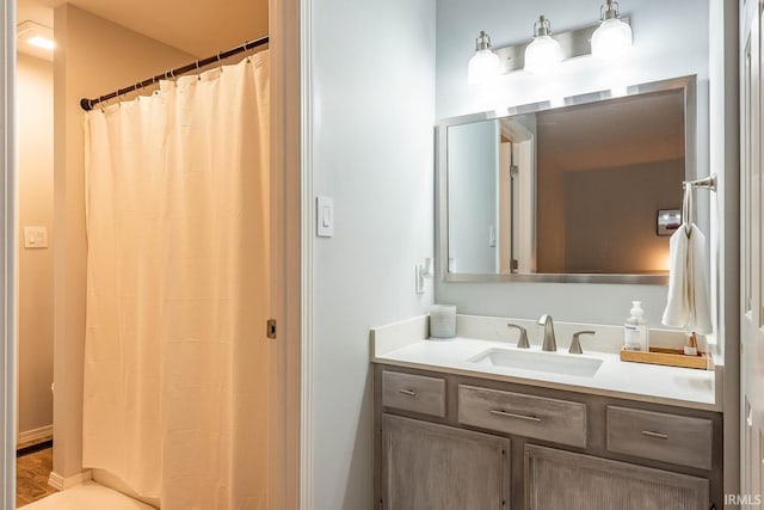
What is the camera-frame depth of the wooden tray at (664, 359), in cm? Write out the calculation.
Opposite edges: (620, 352), (709, 361)
True size parallel to the image plane ~ 32.2 cm
Size in the image = sqrt((709 - 620)**2 + (361 - 352)**2) = 89 px
Focal length ~ 460 px
Distance from the camera = focal length * true size / size in the image = 460 * 32.2 / 89 = 166.4 cm
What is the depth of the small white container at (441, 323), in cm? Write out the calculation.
Opposite edges: (442, 304), (442, 338)
True size parallel to the image plane ~ 15.8 cm
Size in the image = 338 - 304 = 34 px
Distance from the camera = focal length * true size / size in the image = 460 * 15.8 / 34 = 213.8 cm
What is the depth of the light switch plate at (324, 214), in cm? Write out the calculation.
Opposite edges: (324, 196), (324, 237)
True size parallel to the image plane ~ 13.7 cm
Size in the image = 237 - 196 = 41 px
Distance from the camera = focal length * true size / size in the image = 460 * 13.7 / 41 = 153.7 cm
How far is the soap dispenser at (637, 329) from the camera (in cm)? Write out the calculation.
Opposite edges: (637, 300), (636, 351)
True size parallel to the image plane ~ 18.9 cm
Size in the image = sqrt((637 - 636)**2 + (351 - 300)**2) = 51 px
Distance from the camera = focal length * true size / size in the image = 460 * 18.9 / 51 = 170.5 cm
